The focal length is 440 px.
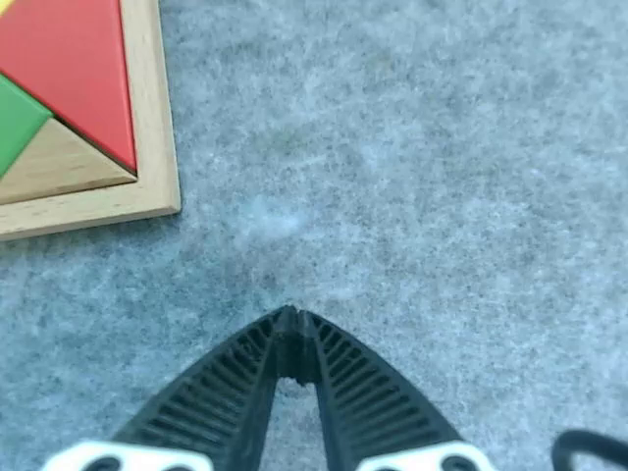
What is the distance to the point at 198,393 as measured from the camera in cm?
9.0

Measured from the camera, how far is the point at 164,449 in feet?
0.250

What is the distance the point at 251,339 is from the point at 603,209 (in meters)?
0.112

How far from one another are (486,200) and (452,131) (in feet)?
0.080

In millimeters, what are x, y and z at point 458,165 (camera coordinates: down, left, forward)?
(-22, -42, 140)

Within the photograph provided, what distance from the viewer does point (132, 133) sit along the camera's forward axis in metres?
0.136

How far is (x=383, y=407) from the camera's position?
8.8 centimetres

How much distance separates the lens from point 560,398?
129 mm

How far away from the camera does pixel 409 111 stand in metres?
0.143

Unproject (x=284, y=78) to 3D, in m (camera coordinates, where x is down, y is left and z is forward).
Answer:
(-0.052, 0.013, 0.146)

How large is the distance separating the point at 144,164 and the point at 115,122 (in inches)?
0.65

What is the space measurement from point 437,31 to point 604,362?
115 mm

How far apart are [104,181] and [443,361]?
0.379 ft

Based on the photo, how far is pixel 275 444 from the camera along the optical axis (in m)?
0.130

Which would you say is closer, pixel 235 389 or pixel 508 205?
pixel 235 389

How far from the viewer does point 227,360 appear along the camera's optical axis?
0.330 ft

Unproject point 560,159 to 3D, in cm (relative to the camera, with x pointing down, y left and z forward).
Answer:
(-2.4, -7.4, 13.9)

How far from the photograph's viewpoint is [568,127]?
0.140m

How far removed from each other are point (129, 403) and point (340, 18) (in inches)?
5.50

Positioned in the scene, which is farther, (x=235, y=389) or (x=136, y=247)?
(x=136, y=247)

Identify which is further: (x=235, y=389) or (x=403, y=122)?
(x=403, y=122)
